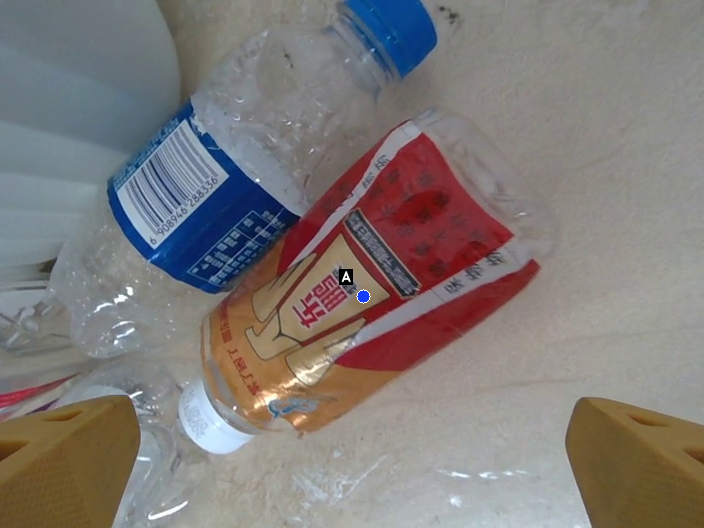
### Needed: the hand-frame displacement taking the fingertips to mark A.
0.3 centimetres right / 1.4 centimetres up / 2.7 centimetres forward.

